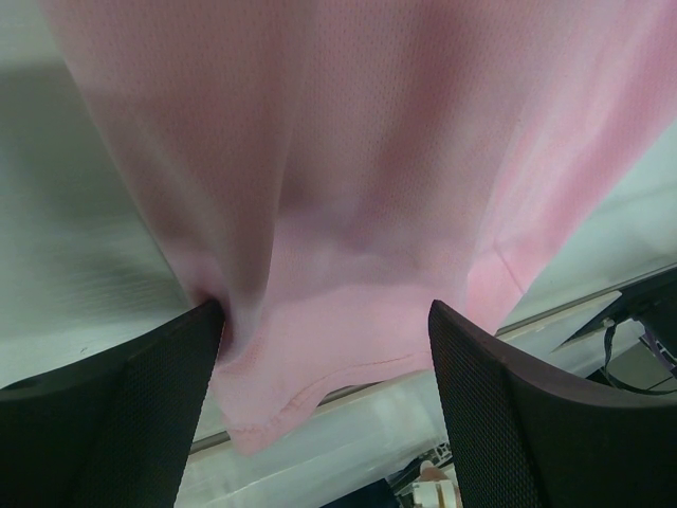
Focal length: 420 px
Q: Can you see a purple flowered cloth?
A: No
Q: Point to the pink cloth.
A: 349,264
